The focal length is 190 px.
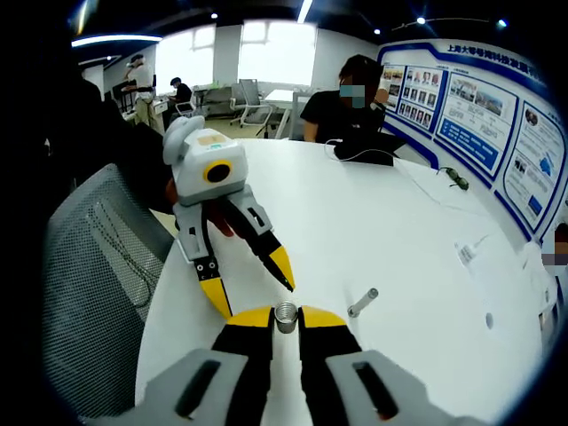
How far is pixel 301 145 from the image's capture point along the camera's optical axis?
60.0cm

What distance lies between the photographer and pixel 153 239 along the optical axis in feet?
0.754

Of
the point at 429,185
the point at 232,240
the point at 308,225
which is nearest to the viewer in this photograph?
the point at 232,240

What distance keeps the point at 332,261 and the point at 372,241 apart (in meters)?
0.092

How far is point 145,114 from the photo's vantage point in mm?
2043

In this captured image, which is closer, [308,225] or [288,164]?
[308,225]

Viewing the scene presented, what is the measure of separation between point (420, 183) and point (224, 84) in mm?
4377

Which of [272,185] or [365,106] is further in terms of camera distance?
[365,106]

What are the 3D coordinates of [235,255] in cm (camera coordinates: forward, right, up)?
(25.5, -7.3, -5.1)

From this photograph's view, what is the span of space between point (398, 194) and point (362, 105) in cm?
54.2

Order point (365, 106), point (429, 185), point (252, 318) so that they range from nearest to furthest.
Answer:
point (252, 318) → point (429, 185) → point (365, 106)

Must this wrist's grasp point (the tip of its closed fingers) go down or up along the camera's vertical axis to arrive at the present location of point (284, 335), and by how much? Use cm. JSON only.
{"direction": "down", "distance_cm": 6.8}

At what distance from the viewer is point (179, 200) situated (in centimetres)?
15.8

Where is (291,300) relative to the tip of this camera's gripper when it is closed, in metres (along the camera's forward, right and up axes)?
(0.088, 0.001, -0.037)

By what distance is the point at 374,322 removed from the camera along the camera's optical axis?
0.633ft

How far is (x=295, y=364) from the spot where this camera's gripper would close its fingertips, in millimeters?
97

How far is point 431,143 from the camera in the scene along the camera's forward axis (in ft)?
6.286

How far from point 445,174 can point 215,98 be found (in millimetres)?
4383

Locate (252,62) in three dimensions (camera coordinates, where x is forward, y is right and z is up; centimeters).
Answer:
(298.8, -75.8, 343.7)

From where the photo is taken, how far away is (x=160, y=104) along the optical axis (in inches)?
87.62

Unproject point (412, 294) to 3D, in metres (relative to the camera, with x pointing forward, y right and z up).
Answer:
(0.222, 0.191, -0.115)

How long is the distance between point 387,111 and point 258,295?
4101 mm

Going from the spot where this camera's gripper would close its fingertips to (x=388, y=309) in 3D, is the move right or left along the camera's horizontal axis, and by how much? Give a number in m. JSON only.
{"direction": "right", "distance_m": 0.134}

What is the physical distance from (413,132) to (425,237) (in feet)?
9.891

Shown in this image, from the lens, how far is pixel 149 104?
2.002 m

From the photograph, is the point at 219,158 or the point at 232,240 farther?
the point at 232,240

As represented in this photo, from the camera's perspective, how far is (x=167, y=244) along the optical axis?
0.825 ft
